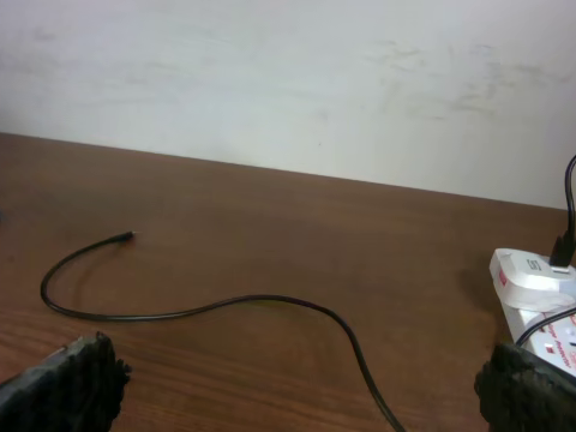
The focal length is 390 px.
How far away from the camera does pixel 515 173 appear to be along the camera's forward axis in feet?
1.854

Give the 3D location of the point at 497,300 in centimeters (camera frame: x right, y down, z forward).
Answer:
(21.0, 8.5, 38.0)

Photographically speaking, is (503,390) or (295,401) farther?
(295,401)

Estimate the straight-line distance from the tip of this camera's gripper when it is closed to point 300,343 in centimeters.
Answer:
23.9

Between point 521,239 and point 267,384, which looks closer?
point 267,384

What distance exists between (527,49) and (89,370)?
59.3 cm

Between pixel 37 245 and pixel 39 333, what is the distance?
141 mm

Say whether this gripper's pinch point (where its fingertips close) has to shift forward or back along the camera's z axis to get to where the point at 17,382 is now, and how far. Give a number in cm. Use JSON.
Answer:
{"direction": "back", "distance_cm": 2.4}

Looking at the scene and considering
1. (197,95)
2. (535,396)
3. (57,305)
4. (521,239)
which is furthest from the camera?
(197,95)

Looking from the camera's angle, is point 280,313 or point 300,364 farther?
point 280,313

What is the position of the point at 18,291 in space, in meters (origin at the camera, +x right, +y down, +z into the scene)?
(-0.246, 0.069, 0.365)

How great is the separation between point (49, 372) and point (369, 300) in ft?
1.073

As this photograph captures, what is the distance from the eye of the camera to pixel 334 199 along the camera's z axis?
559 mm

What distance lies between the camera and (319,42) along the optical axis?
54.3cm

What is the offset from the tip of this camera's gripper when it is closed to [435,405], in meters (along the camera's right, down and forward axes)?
(0.103, 0.102, 0.181)

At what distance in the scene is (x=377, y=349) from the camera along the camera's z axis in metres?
0.319

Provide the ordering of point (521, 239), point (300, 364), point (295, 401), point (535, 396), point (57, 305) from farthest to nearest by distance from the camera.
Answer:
point (521, 239) → point (57, 305) → point (300, 364) → point (295, 401) → point (535, 396)

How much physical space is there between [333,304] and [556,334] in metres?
0.187

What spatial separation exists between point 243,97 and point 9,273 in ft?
1.249

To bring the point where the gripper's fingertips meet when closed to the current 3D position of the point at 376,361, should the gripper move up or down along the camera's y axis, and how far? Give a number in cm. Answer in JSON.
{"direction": "down", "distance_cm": 8.2}

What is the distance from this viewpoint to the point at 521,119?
529 millimetres

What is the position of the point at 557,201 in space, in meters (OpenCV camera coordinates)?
(0.410, -0.023, 0.570)

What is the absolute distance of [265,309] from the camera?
1.174 feet

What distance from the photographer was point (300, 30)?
541 millimetres

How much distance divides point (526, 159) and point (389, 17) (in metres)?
0.283

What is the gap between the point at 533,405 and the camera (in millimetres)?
73

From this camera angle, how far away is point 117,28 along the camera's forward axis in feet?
1.958
